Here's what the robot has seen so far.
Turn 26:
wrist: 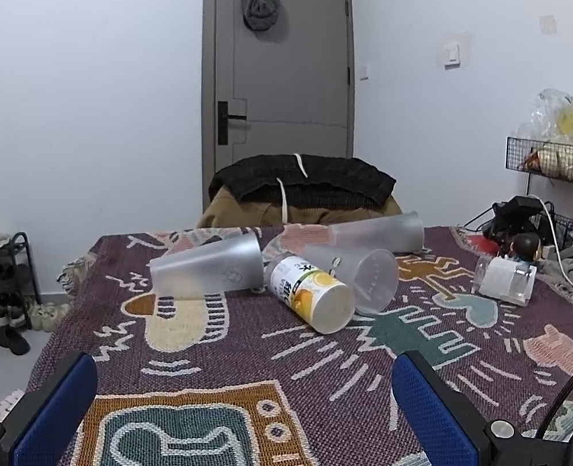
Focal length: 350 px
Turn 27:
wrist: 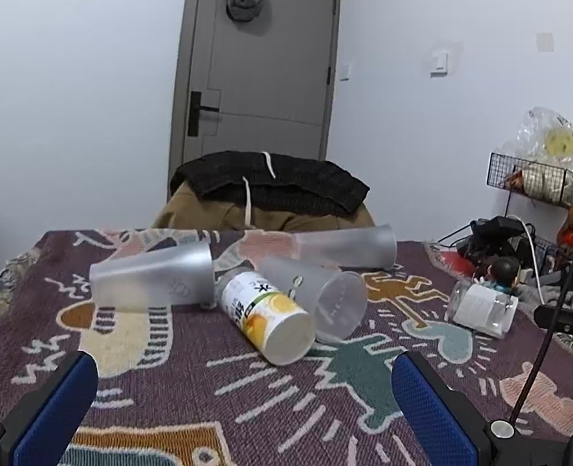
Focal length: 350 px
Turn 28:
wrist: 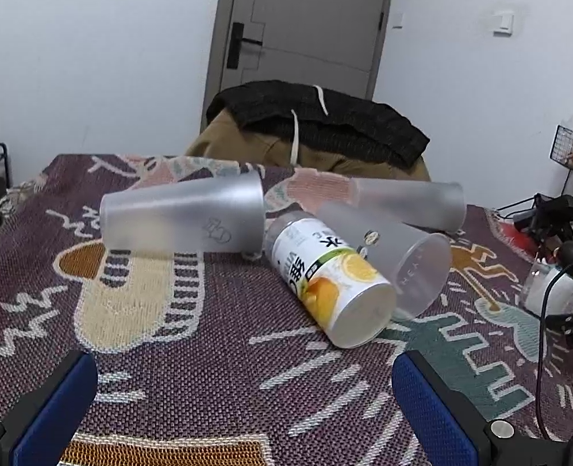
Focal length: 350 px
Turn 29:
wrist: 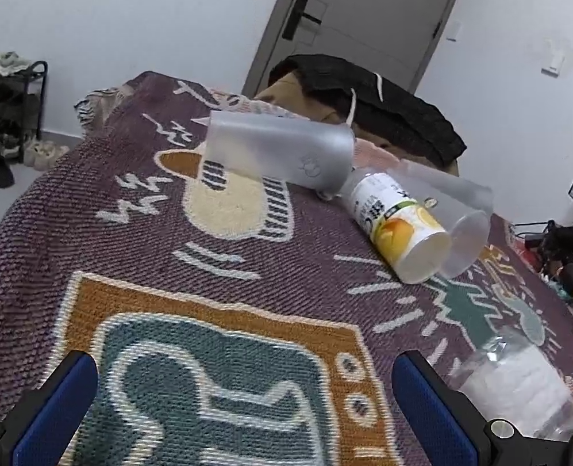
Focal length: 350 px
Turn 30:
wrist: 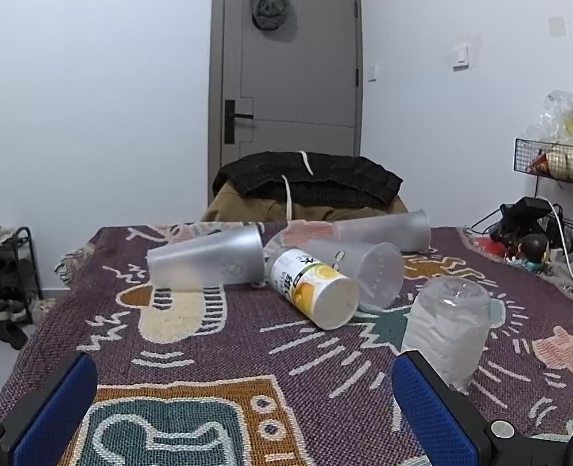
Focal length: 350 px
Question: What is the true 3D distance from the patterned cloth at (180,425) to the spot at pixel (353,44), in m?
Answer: 2.138m

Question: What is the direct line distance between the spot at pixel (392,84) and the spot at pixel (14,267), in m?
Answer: 2.188m

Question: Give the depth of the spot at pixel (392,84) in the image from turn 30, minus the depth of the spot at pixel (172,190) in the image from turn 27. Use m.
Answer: 0.787m

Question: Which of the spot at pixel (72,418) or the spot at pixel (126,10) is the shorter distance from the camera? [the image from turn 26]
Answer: the spot at pixel (72,418)

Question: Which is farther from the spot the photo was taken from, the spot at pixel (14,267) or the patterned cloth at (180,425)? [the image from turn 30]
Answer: the spot at pixel (14,267)

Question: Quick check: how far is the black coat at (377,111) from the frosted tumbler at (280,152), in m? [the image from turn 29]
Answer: 0.523m

